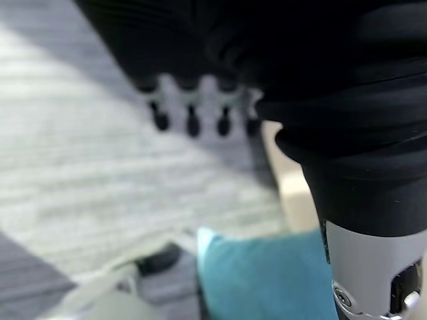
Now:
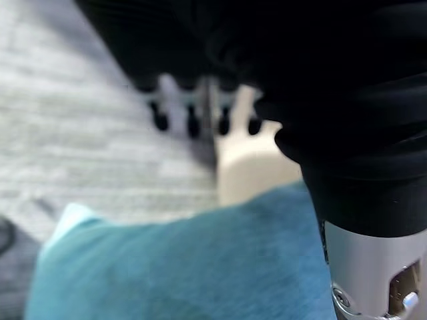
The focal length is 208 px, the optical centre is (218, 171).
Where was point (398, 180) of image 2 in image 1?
on the gripper
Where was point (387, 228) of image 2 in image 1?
on the gripper
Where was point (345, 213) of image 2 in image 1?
on the gripper
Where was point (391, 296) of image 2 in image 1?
on the gripper
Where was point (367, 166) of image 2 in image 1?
on the gripper
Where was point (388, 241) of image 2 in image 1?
on the gripper
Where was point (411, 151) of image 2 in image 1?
on the gripper
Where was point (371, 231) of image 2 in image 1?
on the gripper
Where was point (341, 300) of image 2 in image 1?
on the gripper
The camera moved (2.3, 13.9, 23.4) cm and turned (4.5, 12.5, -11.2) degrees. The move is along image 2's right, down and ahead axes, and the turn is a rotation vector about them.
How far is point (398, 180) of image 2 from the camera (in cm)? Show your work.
Match in image 1: it moves with the camera, so can't triangulate
Depth ≈ 6.0 cm
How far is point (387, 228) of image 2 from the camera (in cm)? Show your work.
Match in image 1: it moves with the camera, so can't triangulate
Depth ≈ 6.8 cm
